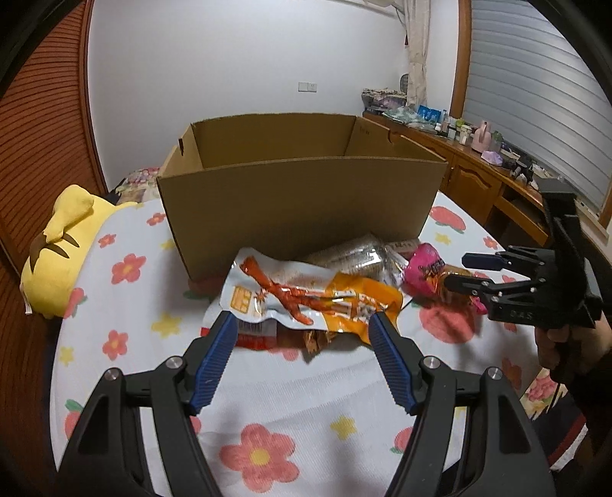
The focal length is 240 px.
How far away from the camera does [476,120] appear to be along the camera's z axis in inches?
48.72

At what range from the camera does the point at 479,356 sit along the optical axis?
0.175 meters

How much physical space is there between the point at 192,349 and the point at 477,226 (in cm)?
47.0

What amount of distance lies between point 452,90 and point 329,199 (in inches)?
79.98

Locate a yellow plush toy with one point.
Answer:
(65,252)

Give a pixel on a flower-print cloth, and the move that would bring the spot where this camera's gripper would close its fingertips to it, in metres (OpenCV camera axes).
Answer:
(268, 382), offset (-0.028, 0.067, 0.031)

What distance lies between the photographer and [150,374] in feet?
0.200

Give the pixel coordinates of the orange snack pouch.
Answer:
(306,294)

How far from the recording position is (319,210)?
0.217 meters

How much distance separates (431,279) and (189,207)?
0.240 m

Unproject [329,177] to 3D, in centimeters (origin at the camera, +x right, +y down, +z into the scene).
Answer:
(2.1, -6.5, 19.4)

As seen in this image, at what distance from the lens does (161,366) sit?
0.064m

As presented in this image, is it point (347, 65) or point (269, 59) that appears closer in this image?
point (269, 59)

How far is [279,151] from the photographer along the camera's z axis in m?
0.389

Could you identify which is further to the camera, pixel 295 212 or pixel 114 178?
pixel 114 178

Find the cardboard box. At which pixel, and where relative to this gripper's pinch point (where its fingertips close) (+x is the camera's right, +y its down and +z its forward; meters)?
[302, 203], offset (-0.002, -0.079, 0.075)

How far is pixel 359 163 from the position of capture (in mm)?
193

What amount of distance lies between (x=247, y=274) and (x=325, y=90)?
7.066 feet

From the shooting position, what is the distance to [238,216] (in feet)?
0.635

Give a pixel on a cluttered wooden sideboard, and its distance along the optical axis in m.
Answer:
[478, 168], 1.005 m

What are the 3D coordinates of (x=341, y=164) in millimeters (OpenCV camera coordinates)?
(31, -75, 188)

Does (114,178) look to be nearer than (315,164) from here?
No
